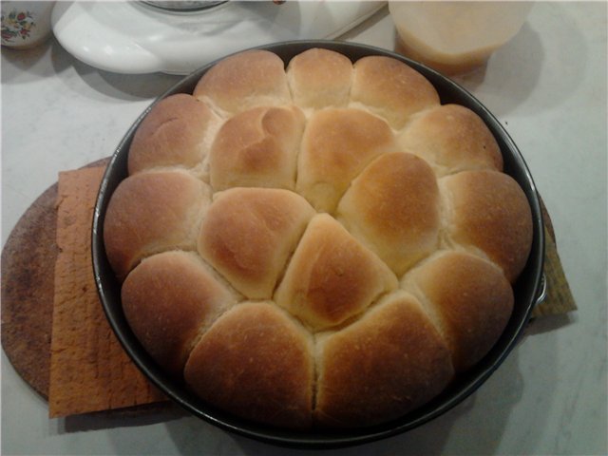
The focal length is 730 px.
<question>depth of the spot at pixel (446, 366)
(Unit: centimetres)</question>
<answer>40 cm</answer>
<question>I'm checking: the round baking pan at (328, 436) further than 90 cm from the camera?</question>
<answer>No</answer>
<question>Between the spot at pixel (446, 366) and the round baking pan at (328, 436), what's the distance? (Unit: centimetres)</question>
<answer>8 cm</answer>
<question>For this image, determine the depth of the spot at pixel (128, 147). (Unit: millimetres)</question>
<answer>468 mm</answer>
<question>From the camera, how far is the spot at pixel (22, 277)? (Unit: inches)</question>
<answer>20 in</answer>
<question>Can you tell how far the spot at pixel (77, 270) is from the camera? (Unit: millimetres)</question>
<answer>499 mm</answer>
